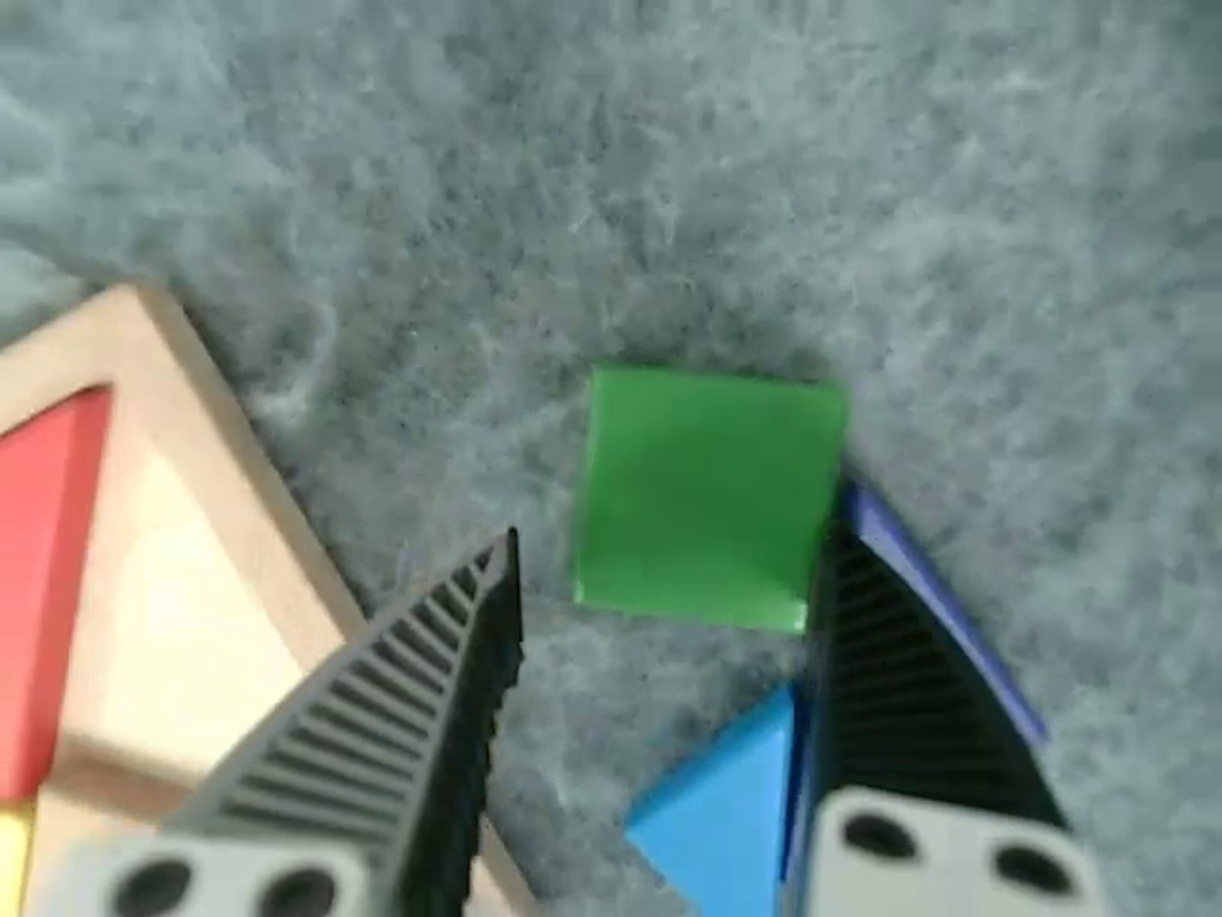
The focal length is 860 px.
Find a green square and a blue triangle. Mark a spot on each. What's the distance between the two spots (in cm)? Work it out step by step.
Green square: at (707, 493), depth ≈ 11.9 cm
Blue triangle: at (730, 824), depth ≈ 13.2 cm
Offset across the image ≈ 5.1 cm
Depth offset = 13.2 − 11.9 = 1.3 cm
Distance = √(offset across the image² + depth offset²) = √(5.1² + 1.3²) = 5.3 cm
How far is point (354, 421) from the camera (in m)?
0.131
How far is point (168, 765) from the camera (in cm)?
14.1
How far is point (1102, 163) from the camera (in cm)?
11.7
